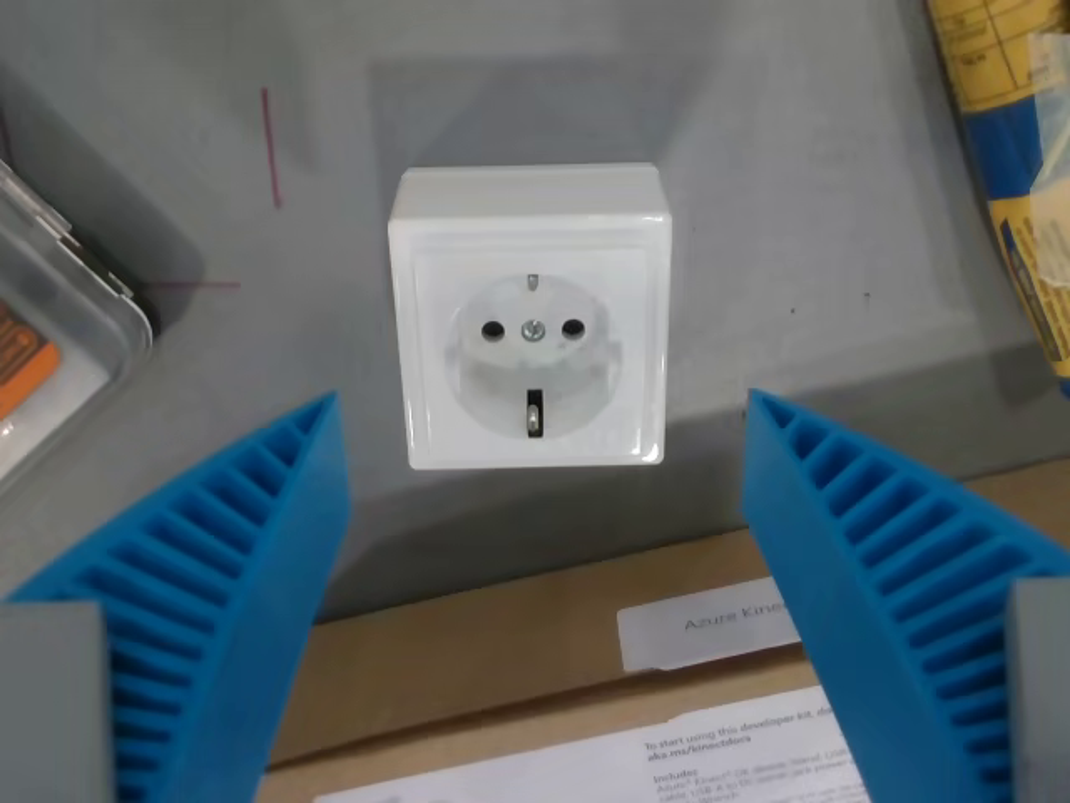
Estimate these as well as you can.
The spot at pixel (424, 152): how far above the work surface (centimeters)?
About 0.0 cm.
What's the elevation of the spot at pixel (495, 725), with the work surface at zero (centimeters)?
About 6.1 cm.
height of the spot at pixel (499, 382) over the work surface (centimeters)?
About 3.9 cm.
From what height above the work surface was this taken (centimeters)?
About 25.4 cm.
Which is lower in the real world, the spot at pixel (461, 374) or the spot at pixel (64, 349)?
The spot at pixel (64, 349).
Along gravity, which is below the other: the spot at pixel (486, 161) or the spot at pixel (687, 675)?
The spot at pixel (486, 161).
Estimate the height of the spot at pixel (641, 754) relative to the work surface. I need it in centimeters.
About 6.2 cm.
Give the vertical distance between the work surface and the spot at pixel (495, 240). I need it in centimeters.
About 4.7 cm.
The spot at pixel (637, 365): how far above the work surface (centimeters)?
About 4.6 cm.
